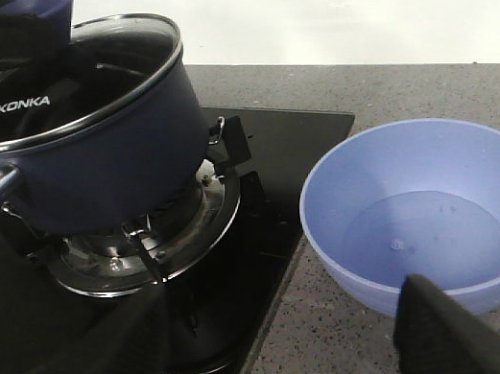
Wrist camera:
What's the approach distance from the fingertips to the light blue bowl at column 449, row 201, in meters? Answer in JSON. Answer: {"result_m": 0.197}
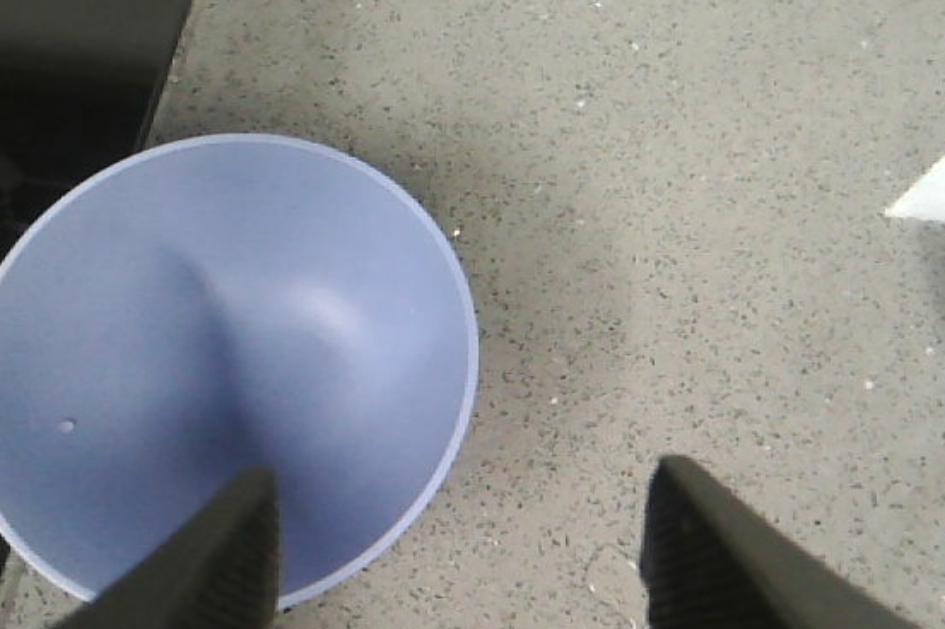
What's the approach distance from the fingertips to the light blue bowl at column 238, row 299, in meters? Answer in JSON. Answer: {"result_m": 0.197}
